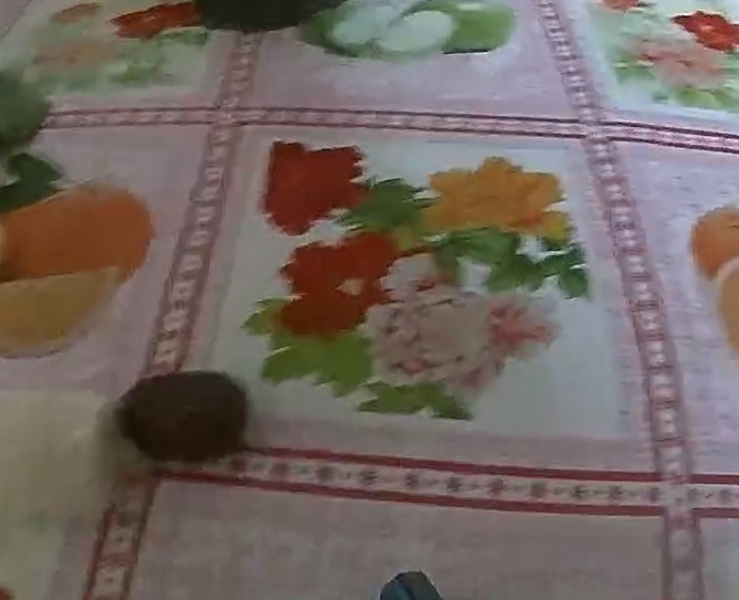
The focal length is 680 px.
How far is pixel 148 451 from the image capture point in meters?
0.14

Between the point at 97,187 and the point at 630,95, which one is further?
the point at 630,95

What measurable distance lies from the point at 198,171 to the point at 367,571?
0.13m

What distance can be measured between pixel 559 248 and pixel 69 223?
0.14 metres

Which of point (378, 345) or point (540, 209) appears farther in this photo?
point (540, 209)

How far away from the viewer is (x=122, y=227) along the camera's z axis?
183 millimetres

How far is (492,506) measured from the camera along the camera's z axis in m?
0.14

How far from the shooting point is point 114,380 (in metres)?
0.15

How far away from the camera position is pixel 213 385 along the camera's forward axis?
5.33 inches

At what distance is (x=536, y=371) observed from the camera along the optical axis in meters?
0.16

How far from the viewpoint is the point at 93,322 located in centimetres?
16.1

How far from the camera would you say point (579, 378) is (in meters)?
0.16

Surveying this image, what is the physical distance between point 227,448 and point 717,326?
131 millimetres

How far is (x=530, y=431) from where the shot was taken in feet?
0.49

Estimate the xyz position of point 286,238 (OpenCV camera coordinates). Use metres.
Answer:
(-0.022, -0.017, 0.183)

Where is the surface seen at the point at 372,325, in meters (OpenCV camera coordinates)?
(0.001, 0.006, 0.165)

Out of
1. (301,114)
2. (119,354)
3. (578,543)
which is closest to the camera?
(578,543)

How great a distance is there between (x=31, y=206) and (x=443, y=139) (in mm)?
129

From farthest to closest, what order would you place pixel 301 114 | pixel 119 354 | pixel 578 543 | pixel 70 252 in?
1. pixel 301 114
2. pixel 70 252
3. pixel 119 354
4. pixel 578 543

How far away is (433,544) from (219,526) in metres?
0.04

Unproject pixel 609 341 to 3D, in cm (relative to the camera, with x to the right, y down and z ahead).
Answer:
(6.1, 0.8, 16.3)

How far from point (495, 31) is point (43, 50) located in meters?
0.18

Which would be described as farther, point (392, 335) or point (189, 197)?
point (189, 197)
